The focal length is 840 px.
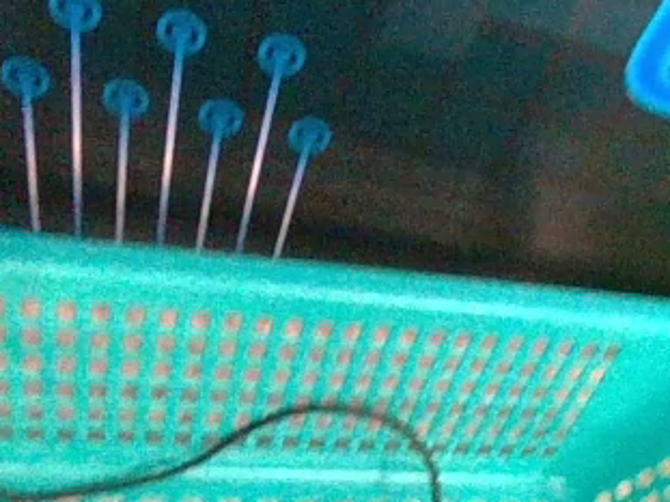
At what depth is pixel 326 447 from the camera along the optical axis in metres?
0.352

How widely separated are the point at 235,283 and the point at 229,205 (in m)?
0.117

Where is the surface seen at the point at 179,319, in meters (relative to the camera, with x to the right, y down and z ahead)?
(-0.051, 0.023, 0.295)

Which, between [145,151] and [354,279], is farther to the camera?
[145,151]

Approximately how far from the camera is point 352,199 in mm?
389

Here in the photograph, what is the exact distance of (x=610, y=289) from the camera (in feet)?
1.434

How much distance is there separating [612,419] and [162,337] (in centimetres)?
18.7

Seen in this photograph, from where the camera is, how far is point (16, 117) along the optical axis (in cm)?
36.1

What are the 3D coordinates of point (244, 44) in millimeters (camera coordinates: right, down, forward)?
(-33, -77, 323)

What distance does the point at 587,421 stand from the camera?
0.351 metres

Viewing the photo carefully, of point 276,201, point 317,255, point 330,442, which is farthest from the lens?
point 317,255

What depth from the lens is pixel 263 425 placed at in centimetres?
33.9

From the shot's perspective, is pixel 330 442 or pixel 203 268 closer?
pixel 203 268

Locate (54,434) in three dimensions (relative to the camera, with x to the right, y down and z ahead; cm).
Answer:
(-10.3, 6.9, 33.2)

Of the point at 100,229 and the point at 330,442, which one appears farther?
the point at 100,229

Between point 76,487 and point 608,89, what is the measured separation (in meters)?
0.259

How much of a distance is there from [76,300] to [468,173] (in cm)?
17.3

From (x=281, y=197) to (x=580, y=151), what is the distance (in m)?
0.136

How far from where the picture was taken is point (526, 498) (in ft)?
1.220

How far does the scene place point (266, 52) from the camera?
0.325m

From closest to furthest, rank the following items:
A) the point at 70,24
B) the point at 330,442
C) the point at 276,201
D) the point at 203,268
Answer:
the point at 203,268 → the point at 70,24 → the point at 330,442 → the point at 276,201

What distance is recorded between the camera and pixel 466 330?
0.308 meters

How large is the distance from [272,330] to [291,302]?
16 millimetres
